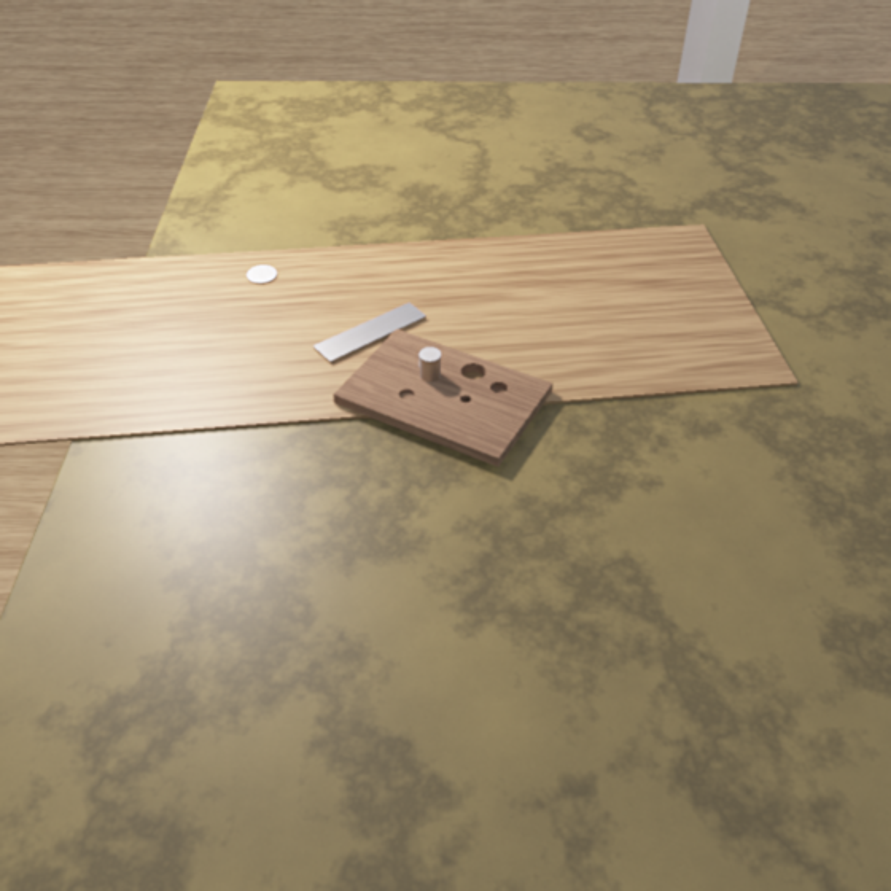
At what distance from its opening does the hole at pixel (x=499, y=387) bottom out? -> 0.5 cm.
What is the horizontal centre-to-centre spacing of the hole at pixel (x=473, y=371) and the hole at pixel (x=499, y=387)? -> 2.5 cm.
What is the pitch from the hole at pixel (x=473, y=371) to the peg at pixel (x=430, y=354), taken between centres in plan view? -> 3.2 cm.
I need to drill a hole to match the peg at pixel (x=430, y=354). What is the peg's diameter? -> 1.5 cm.
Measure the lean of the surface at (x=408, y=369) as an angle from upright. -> 90°.
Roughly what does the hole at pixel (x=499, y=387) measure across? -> 1.3 cm.
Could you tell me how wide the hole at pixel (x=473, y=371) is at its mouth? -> 1.9 cm.
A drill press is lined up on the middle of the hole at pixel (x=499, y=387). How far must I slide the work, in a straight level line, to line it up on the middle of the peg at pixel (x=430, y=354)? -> 5.1 cm.
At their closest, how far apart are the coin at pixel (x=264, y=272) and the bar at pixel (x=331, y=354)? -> 9.8 cm.
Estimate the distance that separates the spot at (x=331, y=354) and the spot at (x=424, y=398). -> 9.0 cm.
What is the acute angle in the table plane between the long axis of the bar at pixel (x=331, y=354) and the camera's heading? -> 51°.
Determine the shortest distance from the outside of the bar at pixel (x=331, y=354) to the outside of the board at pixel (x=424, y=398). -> 0.4 cm.
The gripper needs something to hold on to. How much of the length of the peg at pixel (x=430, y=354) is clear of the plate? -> 2.0 cm.
